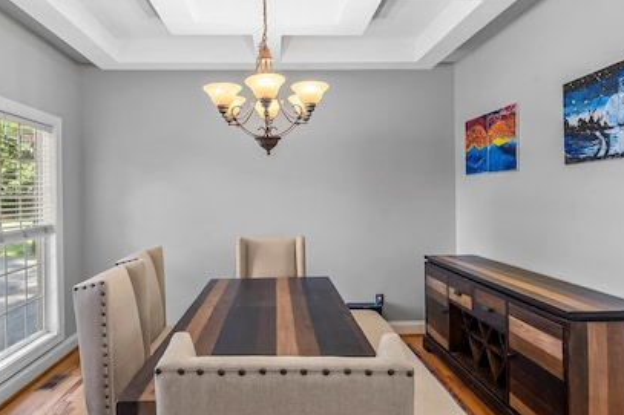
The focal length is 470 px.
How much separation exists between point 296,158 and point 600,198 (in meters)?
2.52

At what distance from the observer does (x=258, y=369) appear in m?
1.04

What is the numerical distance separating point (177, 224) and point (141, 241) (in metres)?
0.37

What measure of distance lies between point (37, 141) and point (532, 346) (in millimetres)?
3662

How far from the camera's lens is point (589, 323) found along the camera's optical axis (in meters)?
2.26

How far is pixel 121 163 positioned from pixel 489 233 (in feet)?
10.8

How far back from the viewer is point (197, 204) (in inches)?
174

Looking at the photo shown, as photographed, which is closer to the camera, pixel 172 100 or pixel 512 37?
pixel 512 37

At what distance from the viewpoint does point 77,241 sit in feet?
13.7

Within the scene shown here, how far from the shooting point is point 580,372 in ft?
7.44

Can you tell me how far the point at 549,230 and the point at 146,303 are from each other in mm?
2481

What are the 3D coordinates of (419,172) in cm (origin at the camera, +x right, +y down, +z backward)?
(101, -35, -467)

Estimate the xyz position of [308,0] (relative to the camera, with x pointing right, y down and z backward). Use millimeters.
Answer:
(-30, -1505, -3373)

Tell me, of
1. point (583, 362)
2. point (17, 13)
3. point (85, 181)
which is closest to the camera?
point (583, 362)

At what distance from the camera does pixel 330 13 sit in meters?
3.48

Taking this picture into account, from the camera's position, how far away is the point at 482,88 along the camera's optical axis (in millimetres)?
4104

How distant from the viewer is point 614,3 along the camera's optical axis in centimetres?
252

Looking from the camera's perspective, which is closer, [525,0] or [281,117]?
[525,0]

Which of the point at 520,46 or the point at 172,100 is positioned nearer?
the point at 520,46

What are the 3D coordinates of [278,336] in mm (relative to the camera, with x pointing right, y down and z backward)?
(-144, 518, -1948)

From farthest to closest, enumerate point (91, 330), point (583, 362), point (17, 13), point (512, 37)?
1. point (512, 37)
2. point (17, 13)
3. point (583, 362)
4. point (91, 330)

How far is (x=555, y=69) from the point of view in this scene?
3041mm

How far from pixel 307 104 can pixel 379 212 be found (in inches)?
90.2
